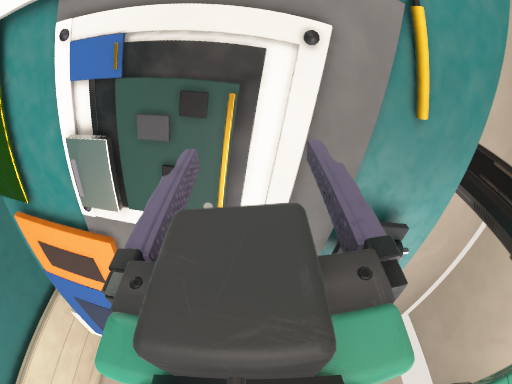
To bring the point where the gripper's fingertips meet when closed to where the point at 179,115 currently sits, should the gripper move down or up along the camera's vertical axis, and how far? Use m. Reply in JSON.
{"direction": "up", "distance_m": 0.051}

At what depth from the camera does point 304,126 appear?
236 mm

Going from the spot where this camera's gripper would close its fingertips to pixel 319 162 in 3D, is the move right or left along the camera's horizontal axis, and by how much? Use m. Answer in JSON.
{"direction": "right", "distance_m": 0.040}

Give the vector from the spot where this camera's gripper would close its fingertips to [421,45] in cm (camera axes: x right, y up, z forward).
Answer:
(20.2, 14.8, 1.7)

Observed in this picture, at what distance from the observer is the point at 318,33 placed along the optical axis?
0.591 feet

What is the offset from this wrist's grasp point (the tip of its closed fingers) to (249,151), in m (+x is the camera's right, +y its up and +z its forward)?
(-0.005, 0.018, 0.090)

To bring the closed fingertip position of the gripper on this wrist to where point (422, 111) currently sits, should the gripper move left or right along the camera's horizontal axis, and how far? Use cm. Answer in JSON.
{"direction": "right", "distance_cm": 22.1}

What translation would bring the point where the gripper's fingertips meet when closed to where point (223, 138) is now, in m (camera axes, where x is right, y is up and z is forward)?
(-0.032, 0.029, 0.071)

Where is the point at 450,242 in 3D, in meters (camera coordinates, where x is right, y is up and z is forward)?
(1.832, -0.476, 1.564)

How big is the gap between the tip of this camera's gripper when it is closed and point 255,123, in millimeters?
85

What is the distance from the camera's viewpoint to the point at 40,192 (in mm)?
307

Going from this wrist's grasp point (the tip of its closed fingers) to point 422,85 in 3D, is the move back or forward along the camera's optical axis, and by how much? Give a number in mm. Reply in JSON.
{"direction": "forward", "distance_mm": 45}

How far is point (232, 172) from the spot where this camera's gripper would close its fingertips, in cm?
10.4

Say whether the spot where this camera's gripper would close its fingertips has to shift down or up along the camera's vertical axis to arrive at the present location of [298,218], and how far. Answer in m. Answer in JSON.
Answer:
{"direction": "down", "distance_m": 0.034}

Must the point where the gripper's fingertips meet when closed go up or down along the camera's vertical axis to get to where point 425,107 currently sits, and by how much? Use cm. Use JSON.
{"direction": "up", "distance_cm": 8.2}

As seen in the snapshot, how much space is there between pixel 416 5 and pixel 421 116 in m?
0.15

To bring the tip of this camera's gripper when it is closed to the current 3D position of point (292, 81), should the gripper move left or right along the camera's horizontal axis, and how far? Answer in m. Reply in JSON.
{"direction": "right", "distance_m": 0.039}

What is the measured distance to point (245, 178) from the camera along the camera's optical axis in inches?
10.87
